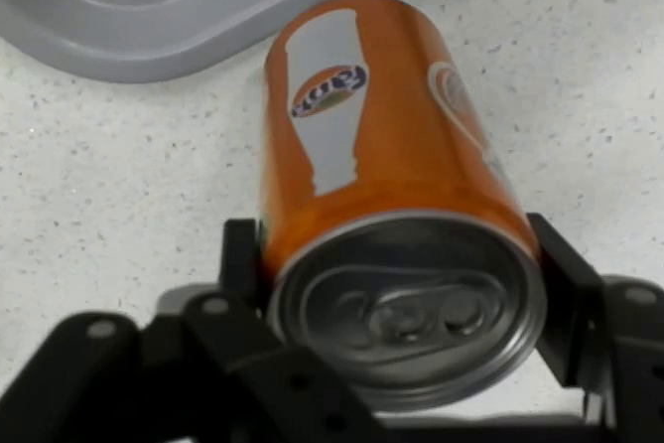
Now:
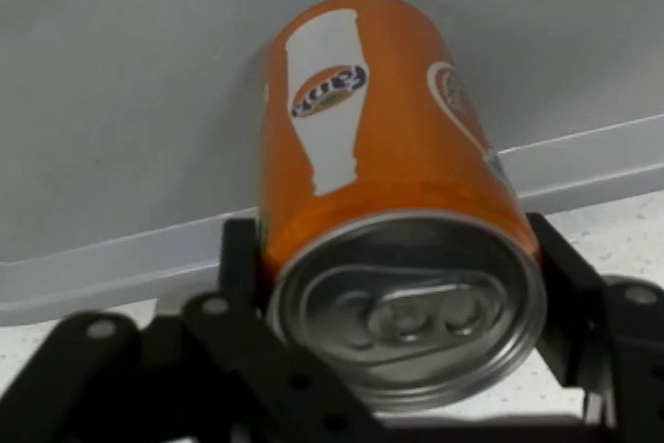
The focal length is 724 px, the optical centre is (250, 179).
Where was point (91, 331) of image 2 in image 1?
on the gripper
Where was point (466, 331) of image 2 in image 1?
moved
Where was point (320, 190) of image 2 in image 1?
moved
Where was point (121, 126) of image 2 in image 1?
out of view
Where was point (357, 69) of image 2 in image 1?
moved
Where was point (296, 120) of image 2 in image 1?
moved
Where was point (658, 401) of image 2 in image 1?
on the gripper
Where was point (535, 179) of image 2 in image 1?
out of view
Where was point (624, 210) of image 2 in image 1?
out of view
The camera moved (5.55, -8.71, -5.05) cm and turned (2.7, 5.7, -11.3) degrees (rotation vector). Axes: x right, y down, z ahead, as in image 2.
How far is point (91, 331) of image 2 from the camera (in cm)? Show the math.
Same point in image 1: it moves with the camera, so can't triangulate
Estimated depth ≈ 11.4 cm
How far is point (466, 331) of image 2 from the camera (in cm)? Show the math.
Same point in image 1: it moved, so can't triangulate
Estimated depth ≈ 14.7 cm
